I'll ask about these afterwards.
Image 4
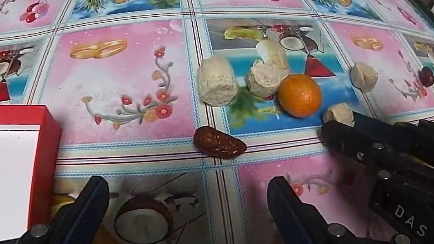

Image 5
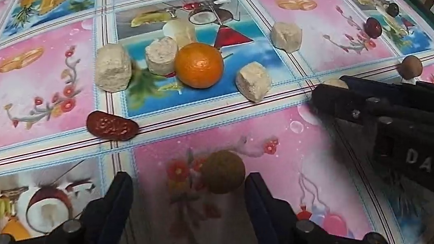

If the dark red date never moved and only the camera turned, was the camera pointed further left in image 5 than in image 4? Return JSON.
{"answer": "no"}
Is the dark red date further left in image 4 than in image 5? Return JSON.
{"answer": "no"}
